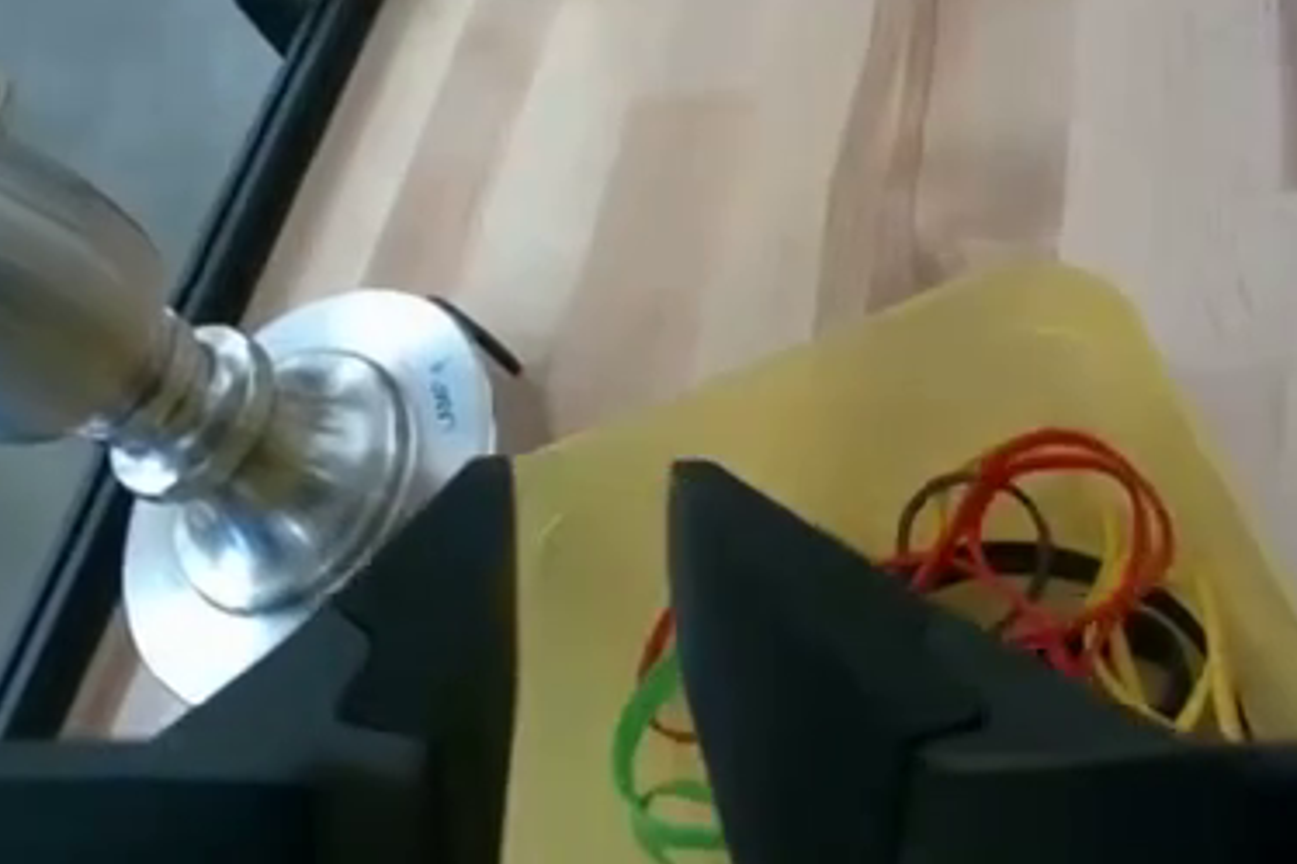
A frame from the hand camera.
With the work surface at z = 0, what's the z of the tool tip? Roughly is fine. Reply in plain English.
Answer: To bring its tips level with the work surface, the hand must descend 15 cm.
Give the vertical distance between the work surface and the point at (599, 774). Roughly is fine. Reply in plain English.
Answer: Measured up from the work surface, the point at (599, 774) is at 3 cm.
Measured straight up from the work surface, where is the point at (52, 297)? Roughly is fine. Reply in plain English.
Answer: Measured up from the work surface, the point at (52, 297) is at 13 cm.
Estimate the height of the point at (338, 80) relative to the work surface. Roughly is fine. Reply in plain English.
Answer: The point at (338, 80) is 0 cm above the work surface.
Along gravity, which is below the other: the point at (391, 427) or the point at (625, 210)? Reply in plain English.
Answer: The one that's lower is the point at (625, 210).
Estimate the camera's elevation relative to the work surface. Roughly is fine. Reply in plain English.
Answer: The camera is 25 cm above the work surface.
